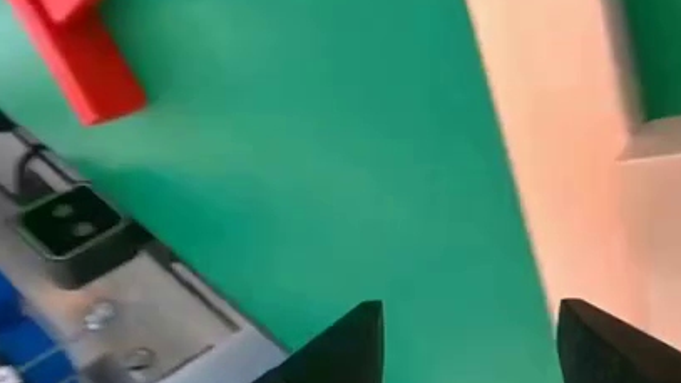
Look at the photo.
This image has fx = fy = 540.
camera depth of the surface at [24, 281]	306.1 centimetres
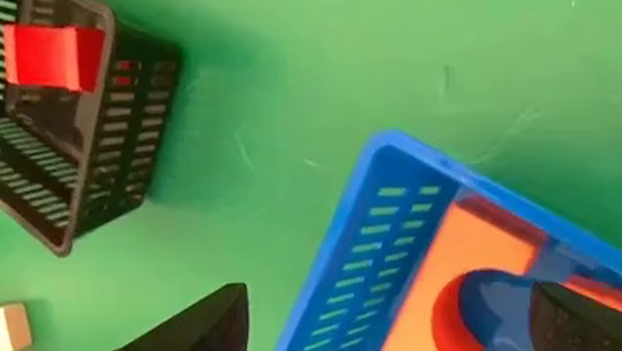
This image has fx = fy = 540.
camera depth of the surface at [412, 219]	18.6 centimetres
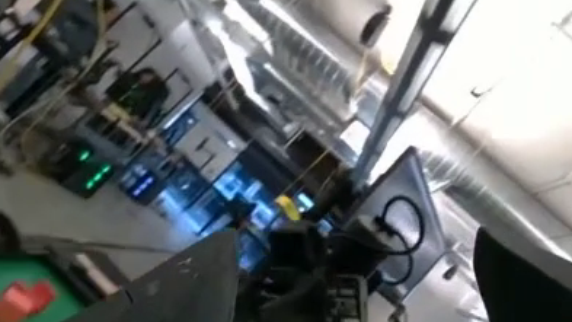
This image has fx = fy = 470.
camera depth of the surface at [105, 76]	452.0 centimetres
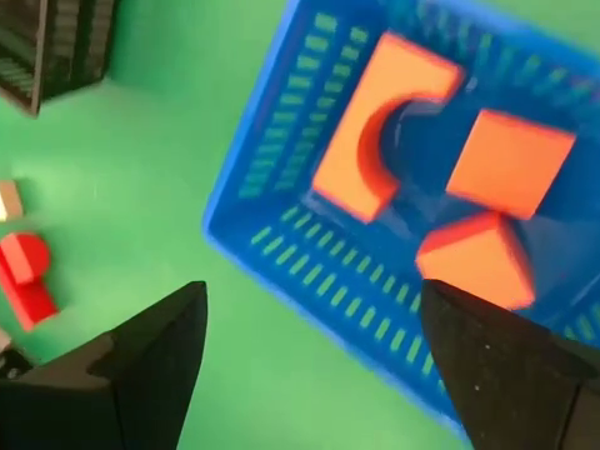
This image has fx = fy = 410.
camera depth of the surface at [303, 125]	16.8 centimetres
